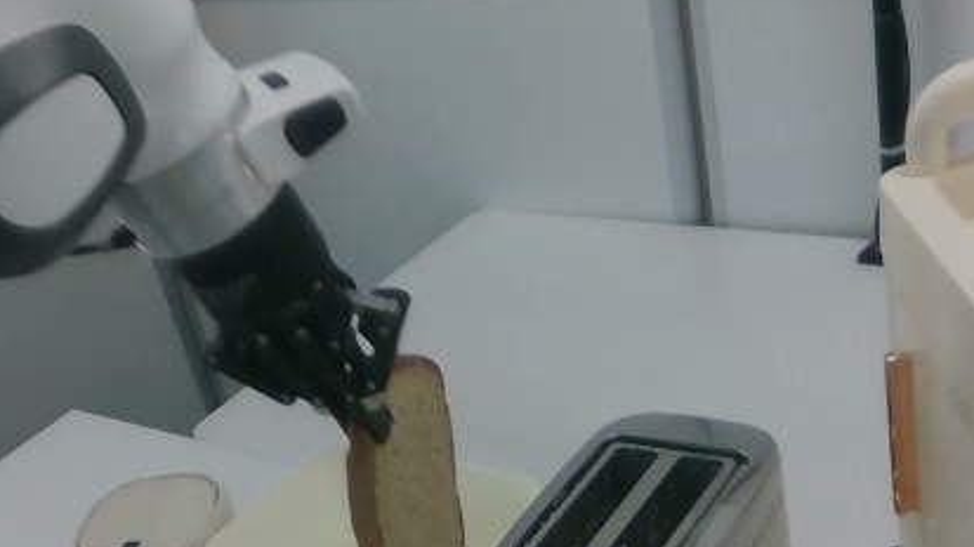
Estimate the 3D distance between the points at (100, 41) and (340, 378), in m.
0.236
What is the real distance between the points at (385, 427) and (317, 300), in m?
0.106
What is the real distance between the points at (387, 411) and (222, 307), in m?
0.137
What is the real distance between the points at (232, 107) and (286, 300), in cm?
10.3
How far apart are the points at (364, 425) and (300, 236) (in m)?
0.137
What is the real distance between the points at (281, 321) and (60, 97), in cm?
20.6
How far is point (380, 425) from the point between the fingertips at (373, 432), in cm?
1.9
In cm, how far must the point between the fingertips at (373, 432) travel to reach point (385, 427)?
2.0
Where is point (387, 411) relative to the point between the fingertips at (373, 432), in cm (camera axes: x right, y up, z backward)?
0.9, 1.2, 1.4
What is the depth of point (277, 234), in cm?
71.1
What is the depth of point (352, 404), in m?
0.808
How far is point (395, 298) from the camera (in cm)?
75.9
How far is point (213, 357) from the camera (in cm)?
80.4
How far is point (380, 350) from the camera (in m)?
0.765
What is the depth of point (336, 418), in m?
0.823
